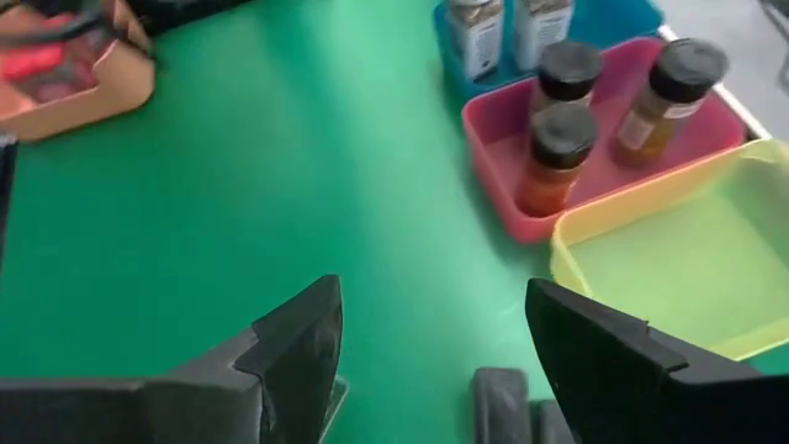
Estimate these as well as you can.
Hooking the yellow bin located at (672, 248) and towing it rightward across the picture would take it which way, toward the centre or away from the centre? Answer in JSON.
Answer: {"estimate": "away from the centre"}
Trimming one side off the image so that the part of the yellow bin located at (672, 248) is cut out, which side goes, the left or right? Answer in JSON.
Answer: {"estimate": "right"}
